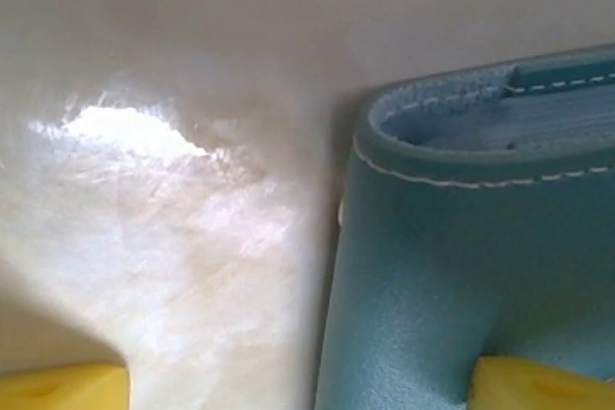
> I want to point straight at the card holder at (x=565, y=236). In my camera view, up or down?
Up
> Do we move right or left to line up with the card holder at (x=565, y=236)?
Right
